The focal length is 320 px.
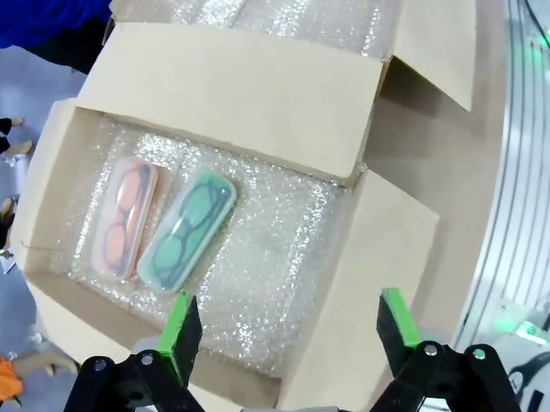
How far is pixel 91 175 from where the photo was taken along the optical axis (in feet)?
1.434

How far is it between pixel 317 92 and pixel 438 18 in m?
0.180

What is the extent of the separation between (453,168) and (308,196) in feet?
0.631

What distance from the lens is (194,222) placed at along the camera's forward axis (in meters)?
0.380

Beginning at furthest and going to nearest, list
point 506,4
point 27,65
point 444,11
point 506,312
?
point 27,65 > point 506,4 > point 506,312 > point 444,11

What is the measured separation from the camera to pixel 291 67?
31.7 centimetres

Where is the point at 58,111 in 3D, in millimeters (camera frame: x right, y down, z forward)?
(-310, -136, 374)

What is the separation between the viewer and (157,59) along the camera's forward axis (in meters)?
0.338

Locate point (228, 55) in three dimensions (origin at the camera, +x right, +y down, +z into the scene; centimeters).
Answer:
(-5.1, -16.7, 32.9)

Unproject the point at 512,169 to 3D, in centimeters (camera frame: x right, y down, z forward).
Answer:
(32.3, -5.1, 35.4)

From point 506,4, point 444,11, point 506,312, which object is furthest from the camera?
point 506,4

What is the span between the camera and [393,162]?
1.246 ft

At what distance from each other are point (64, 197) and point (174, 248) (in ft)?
0.646

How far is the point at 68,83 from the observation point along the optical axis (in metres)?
1.633

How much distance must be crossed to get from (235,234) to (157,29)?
28.1cm

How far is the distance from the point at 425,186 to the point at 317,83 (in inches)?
7.32

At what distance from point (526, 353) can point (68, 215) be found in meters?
0.699

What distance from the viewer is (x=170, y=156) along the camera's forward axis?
0.421 metres

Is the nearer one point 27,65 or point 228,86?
point 228,86

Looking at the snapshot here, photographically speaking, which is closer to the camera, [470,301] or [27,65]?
[470,301]

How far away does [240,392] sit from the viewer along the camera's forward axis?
0.306 m

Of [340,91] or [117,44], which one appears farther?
[117,44]

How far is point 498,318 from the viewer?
332mm
